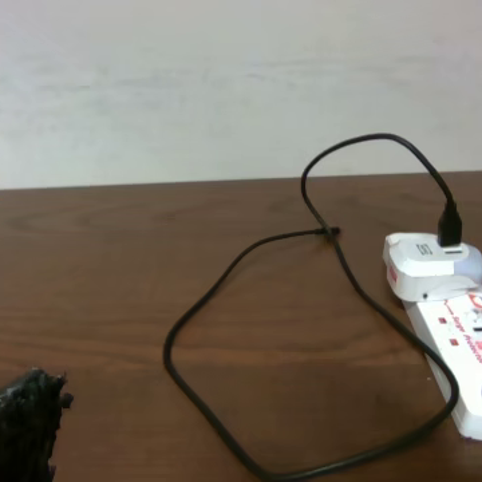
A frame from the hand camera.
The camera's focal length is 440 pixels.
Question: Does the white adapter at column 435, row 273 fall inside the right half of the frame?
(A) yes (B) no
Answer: A

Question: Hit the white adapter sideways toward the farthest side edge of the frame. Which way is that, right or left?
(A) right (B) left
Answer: B

